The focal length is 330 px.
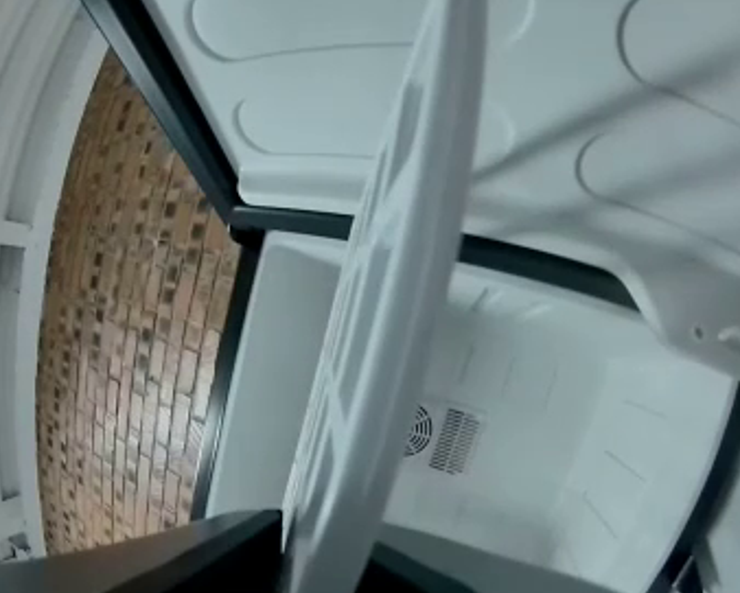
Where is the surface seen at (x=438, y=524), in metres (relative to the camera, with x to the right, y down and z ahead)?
(0.108, 0.306, 0.391)

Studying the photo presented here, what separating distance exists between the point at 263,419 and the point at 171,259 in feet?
2.04

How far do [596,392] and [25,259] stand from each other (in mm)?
1816

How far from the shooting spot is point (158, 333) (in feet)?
2.38

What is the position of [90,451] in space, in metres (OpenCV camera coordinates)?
(-0.911, 0.491, 0.757)

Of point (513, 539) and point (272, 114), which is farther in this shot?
point (513, 539)

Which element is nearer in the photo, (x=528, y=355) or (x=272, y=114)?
(x=272, y=114)

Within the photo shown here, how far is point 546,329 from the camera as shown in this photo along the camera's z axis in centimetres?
40.3

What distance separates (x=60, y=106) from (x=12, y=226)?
646 mm

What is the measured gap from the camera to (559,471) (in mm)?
373

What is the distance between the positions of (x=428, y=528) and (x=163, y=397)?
700 mm

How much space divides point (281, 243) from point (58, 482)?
1.47 m

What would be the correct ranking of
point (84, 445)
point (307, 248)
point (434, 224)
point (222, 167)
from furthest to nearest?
point (84, 445) > point (307, 248) > point (222, 167) > point (434, 224)

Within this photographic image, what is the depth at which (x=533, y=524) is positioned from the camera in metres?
0.37

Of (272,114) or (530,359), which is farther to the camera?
(530,359)

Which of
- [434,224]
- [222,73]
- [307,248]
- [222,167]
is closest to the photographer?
[434,224]

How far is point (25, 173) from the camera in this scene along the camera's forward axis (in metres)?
0.98

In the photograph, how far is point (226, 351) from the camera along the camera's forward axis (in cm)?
27.0

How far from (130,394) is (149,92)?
0.89 metres

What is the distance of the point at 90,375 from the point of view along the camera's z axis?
0.78 meters

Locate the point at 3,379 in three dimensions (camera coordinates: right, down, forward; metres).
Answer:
(-1.759, 0.328, 0.957)

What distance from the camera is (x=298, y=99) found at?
143 millimetres

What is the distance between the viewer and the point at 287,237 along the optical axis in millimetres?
271
